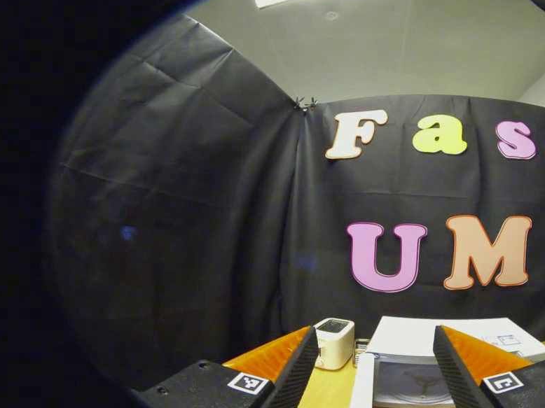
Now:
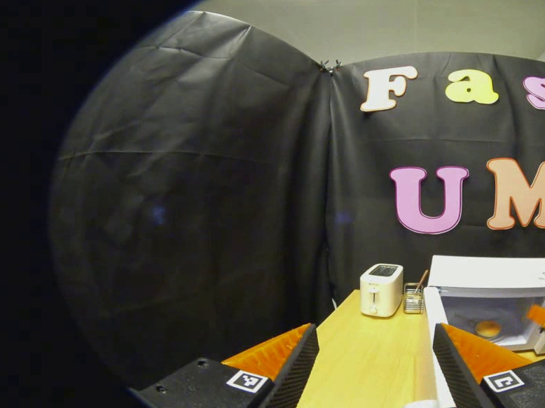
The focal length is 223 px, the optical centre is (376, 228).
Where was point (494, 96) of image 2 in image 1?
[462, 146]
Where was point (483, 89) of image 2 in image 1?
[451, 137]
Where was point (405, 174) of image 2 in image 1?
[362, 230]
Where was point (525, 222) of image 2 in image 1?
[484, 282]
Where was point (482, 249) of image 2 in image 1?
[437, 309]
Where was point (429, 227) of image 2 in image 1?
[384, 285]
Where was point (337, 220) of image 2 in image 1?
[290, 270]
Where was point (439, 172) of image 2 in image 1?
[397, 229]
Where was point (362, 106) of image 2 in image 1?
[327, 153]
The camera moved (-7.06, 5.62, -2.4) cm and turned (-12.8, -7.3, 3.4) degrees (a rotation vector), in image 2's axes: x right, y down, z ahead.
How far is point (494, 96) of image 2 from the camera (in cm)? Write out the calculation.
In image 1: (462, 146)
Lens distortion: too large to triangulate
Depth ~ 70.5 cm
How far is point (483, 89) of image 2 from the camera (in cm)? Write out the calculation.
In image 1: (451, 137)
Lens distortion: too large to triangulate
Depth ~ 71.6 cm
